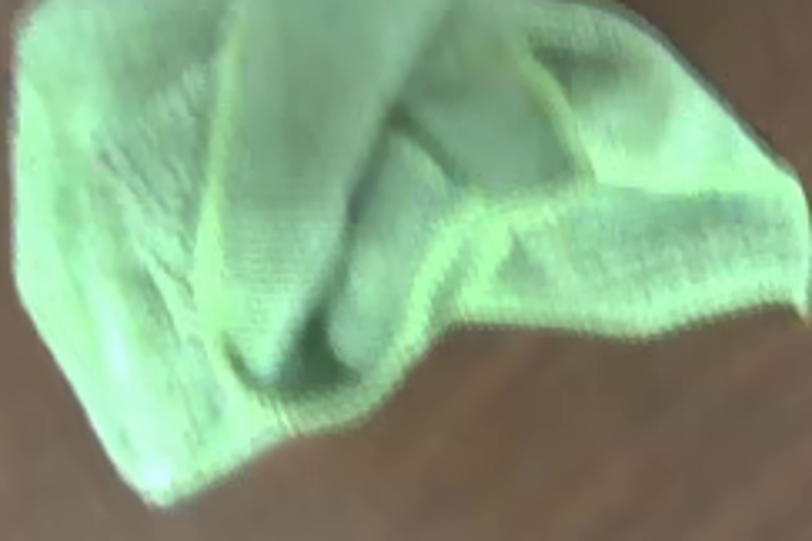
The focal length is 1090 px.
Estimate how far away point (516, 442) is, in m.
0.254
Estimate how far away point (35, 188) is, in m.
0.241
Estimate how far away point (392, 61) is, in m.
0.204
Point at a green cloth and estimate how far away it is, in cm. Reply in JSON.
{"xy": [369, 145], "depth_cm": 20.2}
